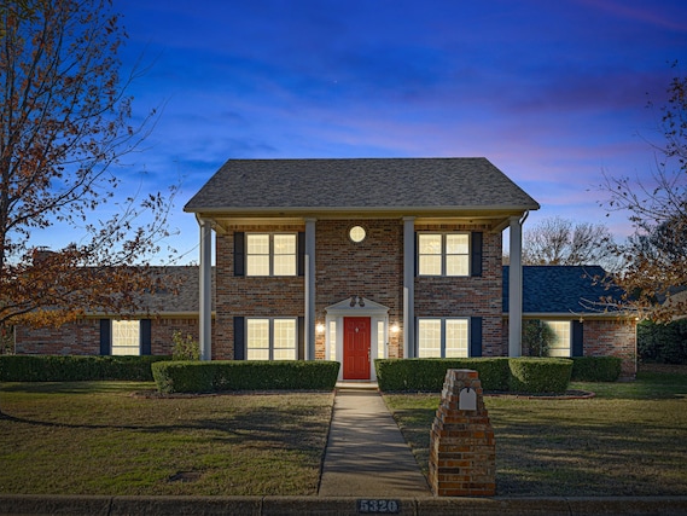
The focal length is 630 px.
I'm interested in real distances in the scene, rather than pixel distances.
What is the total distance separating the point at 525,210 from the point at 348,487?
13.0 m

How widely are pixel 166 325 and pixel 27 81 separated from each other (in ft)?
37.0

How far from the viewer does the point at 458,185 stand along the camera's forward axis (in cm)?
2056

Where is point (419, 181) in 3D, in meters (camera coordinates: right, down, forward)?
(2.55, -2.56, 21.11)

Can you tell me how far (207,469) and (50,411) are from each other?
7205 mm

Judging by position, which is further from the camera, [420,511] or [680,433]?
[680,433]

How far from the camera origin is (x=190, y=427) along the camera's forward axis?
39.4 ft

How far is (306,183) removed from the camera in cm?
2122

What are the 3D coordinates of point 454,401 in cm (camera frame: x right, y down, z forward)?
(130, 169, 739)

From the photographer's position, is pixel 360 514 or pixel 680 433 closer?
pixel 360 514

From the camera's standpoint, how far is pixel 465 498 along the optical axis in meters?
7.20

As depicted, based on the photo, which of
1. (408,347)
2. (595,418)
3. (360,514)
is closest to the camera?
(360,514)

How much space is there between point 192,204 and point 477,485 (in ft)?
45.5

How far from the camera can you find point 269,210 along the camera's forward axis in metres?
19.0

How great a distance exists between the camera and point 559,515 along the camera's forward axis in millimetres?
7050

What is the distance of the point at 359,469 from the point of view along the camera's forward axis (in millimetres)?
8743

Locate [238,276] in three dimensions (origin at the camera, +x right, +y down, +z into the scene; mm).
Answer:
(-3478, 599, 20635)

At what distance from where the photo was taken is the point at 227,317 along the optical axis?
20.7 metres

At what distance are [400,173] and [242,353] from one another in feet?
27.1

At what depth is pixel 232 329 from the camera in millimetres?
20739

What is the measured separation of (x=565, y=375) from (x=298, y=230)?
928 centimetres

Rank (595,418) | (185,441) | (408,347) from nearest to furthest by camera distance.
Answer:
(185,441) → (595,418) → (408,347)

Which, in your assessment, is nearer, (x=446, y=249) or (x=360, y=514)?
(x=360, y=514)
